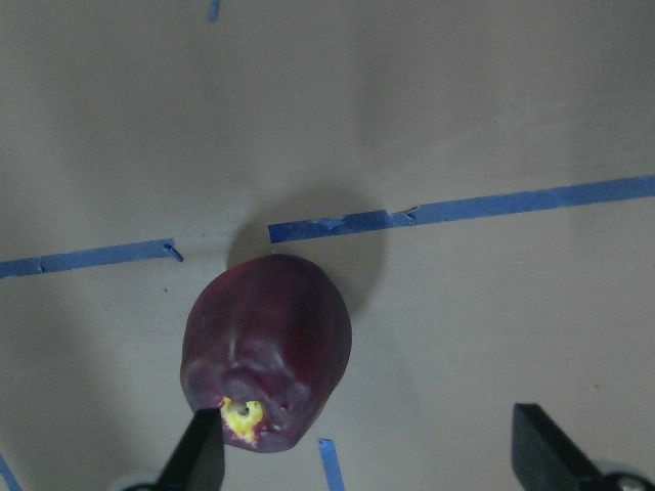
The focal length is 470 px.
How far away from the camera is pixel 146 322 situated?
266mm

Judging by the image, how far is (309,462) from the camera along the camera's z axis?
295 mm

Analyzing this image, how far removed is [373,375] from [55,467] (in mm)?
238

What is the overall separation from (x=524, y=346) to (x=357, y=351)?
0.087 meters

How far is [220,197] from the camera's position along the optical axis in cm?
23.0

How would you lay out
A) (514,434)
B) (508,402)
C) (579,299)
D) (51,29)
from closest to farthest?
(514,434) → (51,29) → (579,299) → (508,402)

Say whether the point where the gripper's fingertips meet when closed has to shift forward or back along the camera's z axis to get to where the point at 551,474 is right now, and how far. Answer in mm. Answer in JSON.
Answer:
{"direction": "back", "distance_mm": 40}

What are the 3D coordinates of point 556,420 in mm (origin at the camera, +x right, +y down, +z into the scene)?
(123, 99, 261)

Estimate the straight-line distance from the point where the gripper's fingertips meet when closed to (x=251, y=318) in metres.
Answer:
0.059

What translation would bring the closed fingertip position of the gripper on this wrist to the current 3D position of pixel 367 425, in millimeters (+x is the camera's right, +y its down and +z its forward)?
(9, 47, 118)

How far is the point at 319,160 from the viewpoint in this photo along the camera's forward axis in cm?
21.7

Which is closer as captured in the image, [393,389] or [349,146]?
[349,146]

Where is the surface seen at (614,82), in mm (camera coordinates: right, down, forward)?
(114, -65, 190)

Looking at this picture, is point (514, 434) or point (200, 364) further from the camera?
point (200, 364)

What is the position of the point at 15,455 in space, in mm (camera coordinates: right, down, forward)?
(-220, 148, 325)

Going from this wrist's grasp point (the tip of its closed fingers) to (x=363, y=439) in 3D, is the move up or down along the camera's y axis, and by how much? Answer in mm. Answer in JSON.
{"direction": "down", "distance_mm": 58}

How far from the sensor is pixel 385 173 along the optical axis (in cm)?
21.6

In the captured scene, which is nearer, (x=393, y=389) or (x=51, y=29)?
(x=51, y=29)

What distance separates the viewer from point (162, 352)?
10.75 inches

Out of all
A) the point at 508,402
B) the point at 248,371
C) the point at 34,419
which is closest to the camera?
the point at 248,371

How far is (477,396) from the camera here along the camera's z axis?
26.0cm

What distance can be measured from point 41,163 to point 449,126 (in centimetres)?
19.8

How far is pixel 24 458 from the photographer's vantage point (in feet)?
1.066

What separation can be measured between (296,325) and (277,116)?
0.093 metres

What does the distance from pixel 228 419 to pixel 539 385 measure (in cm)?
16.6

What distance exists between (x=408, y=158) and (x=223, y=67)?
0.297 ft

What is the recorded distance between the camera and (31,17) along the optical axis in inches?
8.13
